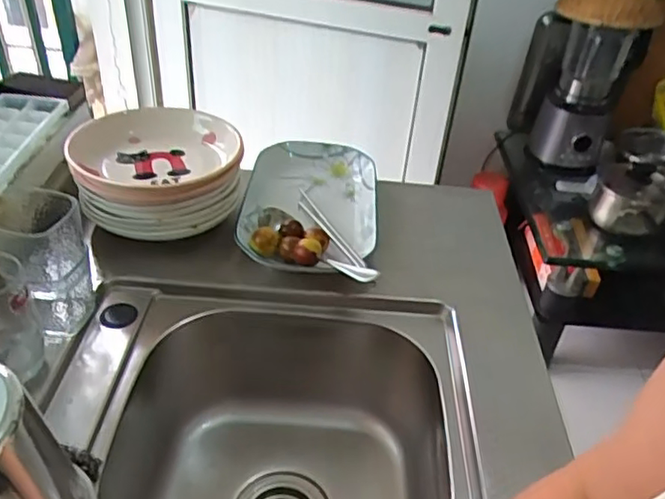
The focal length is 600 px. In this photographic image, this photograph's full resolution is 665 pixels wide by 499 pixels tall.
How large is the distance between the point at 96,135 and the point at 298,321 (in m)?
0.385

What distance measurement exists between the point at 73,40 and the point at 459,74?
1.868 m

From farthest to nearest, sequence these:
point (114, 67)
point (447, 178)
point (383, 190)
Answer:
point (114, 67)
point (447, 178)
point (383, 190)

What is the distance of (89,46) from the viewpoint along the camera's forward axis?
2417mm

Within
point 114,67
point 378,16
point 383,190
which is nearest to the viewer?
point 383,190

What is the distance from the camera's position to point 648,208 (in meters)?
1.380

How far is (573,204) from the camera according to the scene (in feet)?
5.212

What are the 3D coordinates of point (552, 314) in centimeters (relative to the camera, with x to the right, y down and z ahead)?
(57.6, 17.0, 154.6)

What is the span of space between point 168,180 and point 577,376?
4.462 feet

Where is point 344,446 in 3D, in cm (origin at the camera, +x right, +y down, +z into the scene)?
(1.6, 25.3, 76.8)

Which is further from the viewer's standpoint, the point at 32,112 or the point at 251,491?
the point at 32,112

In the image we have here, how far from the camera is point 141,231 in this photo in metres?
0.738

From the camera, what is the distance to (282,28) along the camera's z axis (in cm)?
182.2

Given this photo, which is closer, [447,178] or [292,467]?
[292,467]

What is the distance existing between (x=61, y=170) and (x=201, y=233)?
0.237 meters

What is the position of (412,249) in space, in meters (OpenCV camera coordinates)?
(0.108, 0.001, 0.807)

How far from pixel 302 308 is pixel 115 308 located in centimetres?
21.5

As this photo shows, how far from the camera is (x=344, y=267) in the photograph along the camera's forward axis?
68.3cm

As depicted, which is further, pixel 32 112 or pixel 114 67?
pixel 114 67

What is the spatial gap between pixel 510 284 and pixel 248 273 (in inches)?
13.43

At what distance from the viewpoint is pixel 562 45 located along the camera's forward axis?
156.3 centimetres

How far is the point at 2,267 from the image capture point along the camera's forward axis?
580 mm

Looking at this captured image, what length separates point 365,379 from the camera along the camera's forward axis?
2.473 ft
